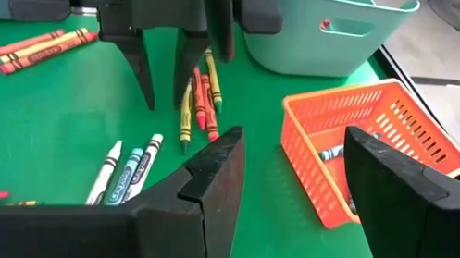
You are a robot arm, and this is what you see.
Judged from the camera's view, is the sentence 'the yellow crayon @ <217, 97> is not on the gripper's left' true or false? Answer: false
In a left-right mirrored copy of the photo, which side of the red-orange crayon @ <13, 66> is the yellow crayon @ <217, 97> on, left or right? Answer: left
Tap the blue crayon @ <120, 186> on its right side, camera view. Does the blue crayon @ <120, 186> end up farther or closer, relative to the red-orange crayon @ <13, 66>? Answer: closer
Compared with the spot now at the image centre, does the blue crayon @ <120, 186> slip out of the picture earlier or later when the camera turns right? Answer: earlier
